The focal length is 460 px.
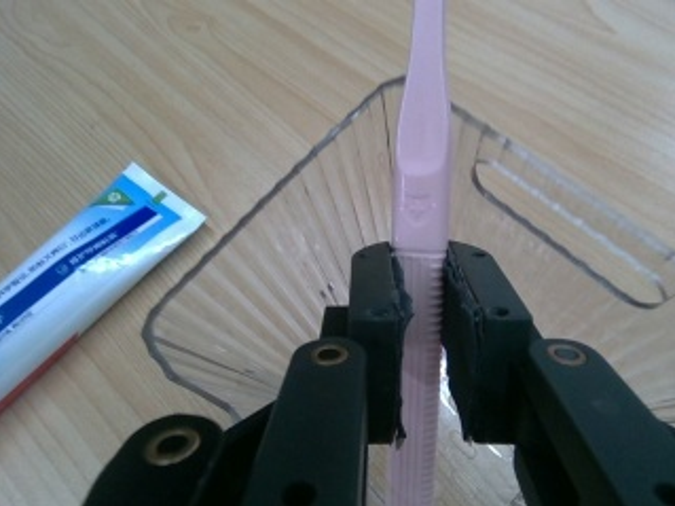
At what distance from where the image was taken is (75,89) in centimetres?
30.0

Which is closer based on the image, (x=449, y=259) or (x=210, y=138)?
(x=449, y=259)

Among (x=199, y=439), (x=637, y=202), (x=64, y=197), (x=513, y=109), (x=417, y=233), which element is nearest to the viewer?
(x=199, y=439)

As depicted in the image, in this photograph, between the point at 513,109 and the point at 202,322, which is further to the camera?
the point at 513,109

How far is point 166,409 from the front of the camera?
8.18 inches

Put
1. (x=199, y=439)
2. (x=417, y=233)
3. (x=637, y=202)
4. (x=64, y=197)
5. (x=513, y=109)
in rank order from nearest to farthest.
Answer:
(x=199, y=439), (x=417, y=233), (x=637, y=202), (x=513, y=109), (x=64, y=197)

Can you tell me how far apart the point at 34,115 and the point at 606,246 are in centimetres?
33.3

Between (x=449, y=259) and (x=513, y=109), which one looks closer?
(x=449, y=259)

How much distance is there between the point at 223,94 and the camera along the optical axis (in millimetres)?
280

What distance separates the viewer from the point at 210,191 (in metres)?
0.25

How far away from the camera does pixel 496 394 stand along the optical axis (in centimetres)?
7.5

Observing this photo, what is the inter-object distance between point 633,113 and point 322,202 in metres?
0.17

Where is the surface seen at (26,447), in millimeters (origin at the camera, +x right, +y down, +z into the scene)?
(-134, 85, 211)

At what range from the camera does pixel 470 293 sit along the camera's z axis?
0.08 meters

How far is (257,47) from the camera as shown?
29.3cm

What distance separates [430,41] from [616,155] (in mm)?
180

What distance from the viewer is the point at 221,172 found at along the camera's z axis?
25.7cm

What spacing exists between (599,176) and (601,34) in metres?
0.10

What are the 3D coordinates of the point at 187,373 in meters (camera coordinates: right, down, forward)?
(-0.067, 0.054, 0.213)

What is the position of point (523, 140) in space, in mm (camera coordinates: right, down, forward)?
(99, -60, 236)

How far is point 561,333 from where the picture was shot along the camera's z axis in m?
0.19

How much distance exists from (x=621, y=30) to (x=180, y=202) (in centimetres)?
26.9

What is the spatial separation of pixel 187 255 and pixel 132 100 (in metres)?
0.12
